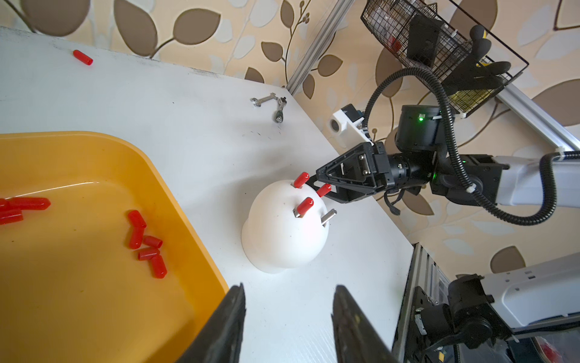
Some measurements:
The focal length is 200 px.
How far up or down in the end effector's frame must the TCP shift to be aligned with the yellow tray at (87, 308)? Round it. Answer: 9 centimeters down
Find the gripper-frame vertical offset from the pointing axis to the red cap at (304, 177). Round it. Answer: 3 centimeters down
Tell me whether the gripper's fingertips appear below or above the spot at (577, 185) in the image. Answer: Below
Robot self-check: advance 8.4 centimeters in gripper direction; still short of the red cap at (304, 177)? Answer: Yes
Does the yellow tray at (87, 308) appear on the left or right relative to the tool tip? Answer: Left
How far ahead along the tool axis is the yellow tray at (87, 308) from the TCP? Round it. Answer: Approximately 5 centimeters
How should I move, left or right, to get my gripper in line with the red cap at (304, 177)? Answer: Right
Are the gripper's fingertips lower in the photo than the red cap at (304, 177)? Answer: Yes
